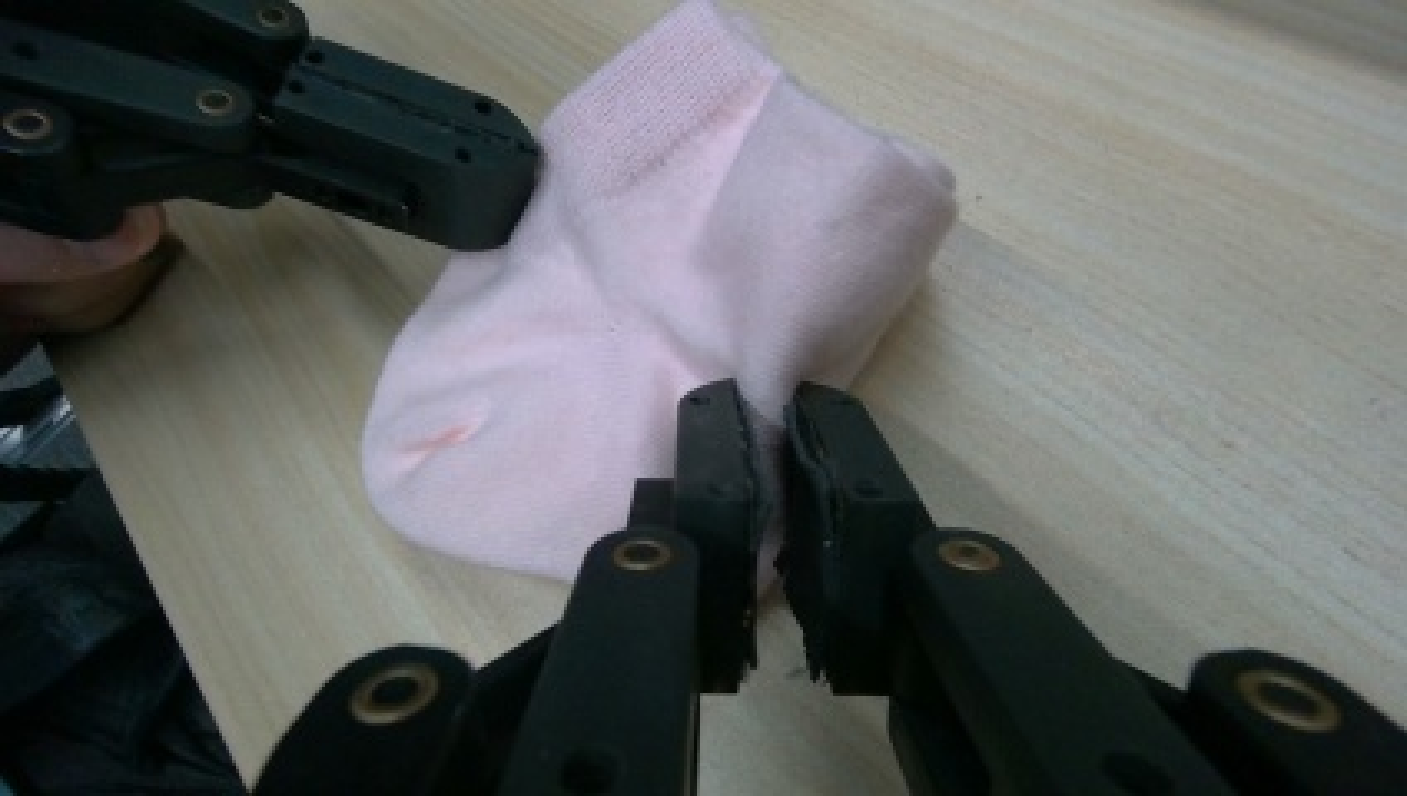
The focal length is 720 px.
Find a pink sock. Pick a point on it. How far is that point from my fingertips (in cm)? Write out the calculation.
Where the fingertips would meet: pixel (759, 439), depth ≈ 11.2 cm
Pink sock: pixel (715, 257), depth ≈ 9.5 cm
Ahead = object depth - fingertip depth = 9.5 - 11.2 = -1.7 cm
Right of the fingertips ≈ -0.7 cm
Down from the fingertips ≈ -2.5 cm
Straight-line distance = √(ahead² + right² + down²) = √((-1.7)² + (-0.7)² + (-2.5)²) = 3.1 cm
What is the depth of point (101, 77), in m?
0.103
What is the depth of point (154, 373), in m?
0.170
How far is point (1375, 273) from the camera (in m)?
0.104
